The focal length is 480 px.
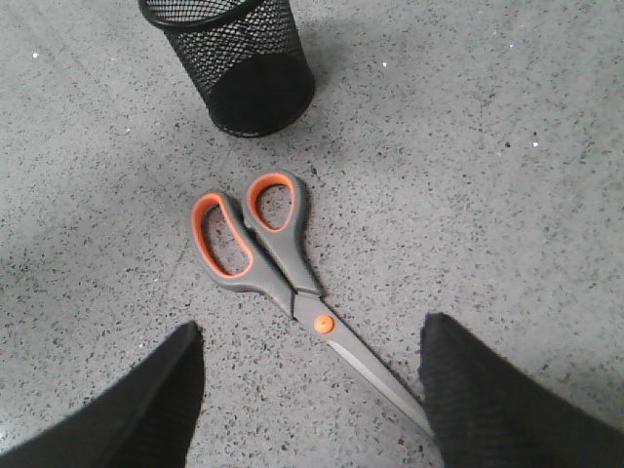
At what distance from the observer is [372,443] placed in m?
0.22

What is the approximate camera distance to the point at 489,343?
9.12 inches

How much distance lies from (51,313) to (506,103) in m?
0.32

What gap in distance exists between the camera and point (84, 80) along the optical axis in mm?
428

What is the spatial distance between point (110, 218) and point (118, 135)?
0.08m

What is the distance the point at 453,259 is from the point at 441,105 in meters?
0.11

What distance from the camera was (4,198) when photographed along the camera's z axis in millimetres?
371

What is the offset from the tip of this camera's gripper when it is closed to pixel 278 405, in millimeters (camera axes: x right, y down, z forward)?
(-19, 59, 124)

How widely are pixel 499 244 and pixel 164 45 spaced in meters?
0.34

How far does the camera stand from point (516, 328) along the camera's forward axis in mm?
232

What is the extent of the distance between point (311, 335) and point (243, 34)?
0.17m

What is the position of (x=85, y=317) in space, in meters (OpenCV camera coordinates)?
(-0.142, 0.058, 0.297)

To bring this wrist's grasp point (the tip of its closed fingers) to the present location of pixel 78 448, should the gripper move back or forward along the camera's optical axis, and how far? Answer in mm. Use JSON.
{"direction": "back", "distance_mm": 51}

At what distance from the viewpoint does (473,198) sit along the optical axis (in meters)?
0.27

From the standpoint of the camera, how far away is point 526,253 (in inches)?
9.86

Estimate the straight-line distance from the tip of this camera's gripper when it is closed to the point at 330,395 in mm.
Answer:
132

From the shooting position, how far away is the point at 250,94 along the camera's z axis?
31.5cm

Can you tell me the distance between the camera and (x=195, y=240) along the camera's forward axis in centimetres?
29.6

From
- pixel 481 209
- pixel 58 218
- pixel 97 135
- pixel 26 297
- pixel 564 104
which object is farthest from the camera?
pixel 97 135

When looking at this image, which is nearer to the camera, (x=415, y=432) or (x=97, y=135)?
(x=415, y=432)

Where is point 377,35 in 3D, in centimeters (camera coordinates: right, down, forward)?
(4.8, -14.4, 36.7)

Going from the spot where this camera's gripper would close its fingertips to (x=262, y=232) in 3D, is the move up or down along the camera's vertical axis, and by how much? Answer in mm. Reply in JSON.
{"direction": "up", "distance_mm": 27}

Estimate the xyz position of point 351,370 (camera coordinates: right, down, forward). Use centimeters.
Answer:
(1.8, 7.3, 23.9)

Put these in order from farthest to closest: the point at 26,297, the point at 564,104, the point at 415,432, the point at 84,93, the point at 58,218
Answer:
the point at 84,93 → the point at 58,218 → the point at 26,297 → the point at 564,104 → the point at 415,432

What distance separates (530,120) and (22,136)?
395mm

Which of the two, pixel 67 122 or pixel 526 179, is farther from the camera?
pixel 67 122

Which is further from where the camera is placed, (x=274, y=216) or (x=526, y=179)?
(x=274, y=216)
